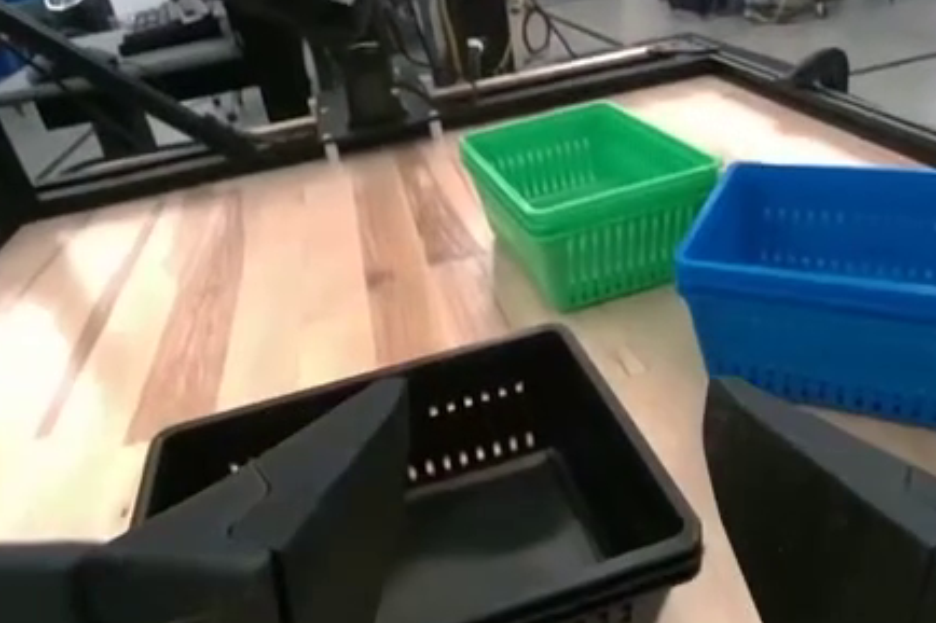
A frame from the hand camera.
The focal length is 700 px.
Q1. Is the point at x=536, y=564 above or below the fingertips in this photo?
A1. Below

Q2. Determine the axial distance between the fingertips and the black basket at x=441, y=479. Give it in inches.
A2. Roughly 6.0 inches

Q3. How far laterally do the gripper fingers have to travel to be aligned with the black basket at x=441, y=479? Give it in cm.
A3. Left 3.1 centimetres

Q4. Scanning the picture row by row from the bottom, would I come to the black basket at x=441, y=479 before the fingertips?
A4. Yes

